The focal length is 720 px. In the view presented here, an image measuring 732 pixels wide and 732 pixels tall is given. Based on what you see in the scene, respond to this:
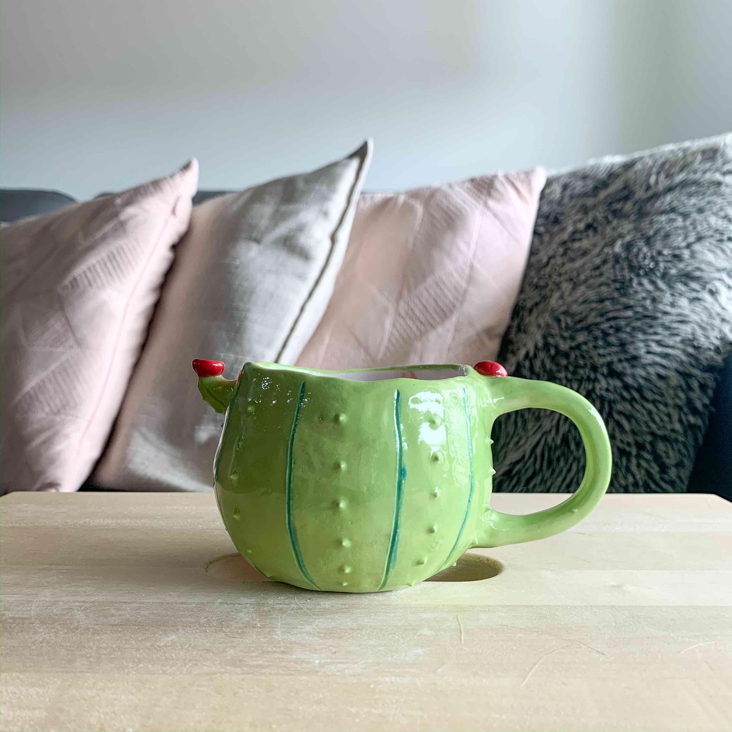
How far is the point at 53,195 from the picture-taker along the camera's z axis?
63.9 inches

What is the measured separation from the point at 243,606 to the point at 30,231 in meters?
0.94

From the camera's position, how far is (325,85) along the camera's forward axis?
6.88 feet

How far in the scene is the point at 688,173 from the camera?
94 centimetres

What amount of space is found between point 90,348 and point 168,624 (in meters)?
0.70

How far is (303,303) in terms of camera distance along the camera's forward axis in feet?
3.23

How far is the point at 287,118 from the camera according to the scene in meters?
2.12

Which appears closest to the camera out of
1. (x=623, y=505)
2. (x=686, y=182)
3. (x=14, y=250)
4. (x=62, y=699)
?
(x=62, y=699)

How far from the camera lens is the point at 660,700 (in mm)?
273

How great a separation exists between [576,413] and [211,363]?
0.68 feet

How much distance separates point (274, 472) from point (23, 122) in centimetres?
224

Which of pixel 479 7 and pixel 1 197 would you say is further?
pixel 479 7

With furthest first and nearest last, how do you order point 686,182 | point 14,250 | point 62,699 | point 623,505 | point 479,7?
point 479,7 > point 14,250 > point 686,182 > point 623,505 > point 62,699

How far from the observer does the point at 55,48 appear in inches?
85.0

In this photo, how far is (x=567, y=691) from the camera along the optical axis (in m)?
0.28

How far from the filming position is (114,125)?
7.13ft

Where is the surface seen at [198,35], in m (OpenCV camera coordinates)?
(-0.49, -0.97, 2.11)

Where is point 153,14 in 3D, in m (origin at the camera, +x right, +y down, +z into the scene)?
(-0.63, -1.03, 2.12)

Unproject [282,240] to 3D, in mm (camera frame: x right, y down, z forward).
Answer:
(-117, -177, 1010)

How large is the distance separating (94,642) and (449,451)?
0.19m

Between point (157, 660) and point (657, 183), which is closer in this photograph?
point (157, 660)

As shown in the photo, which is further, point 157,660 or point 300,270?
point 300,270

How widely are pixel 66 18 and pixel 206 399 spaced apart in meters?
2.16
